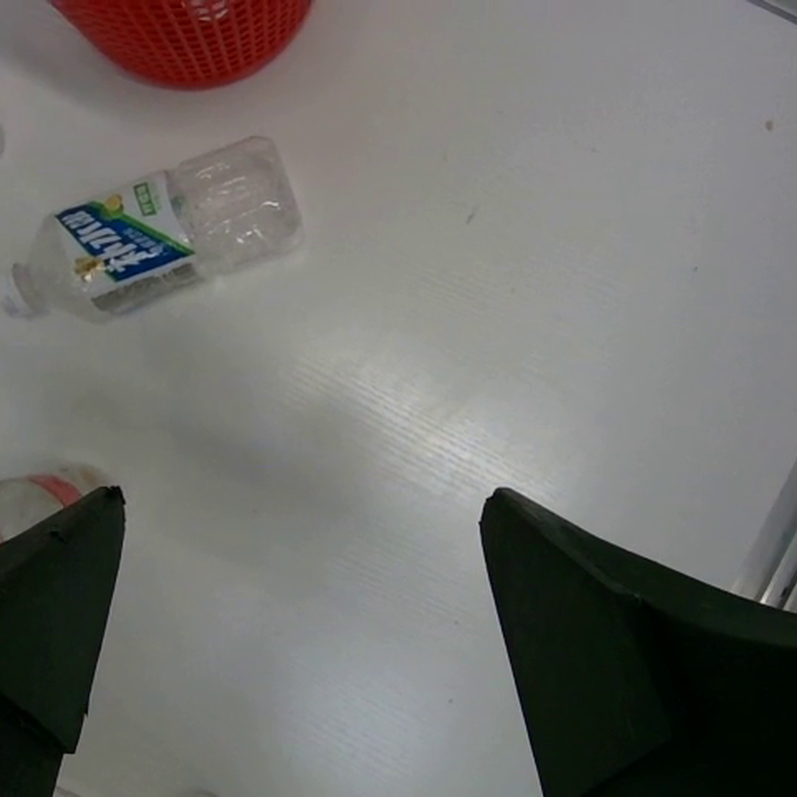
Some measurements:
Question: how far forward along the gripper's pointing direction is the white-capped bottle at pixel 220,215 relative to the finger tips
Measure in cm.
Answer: That'd be 25.6 cm.

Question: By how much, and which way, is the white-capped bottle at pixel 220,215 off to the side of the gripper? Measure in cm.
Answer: Should be 5.0 cm left.

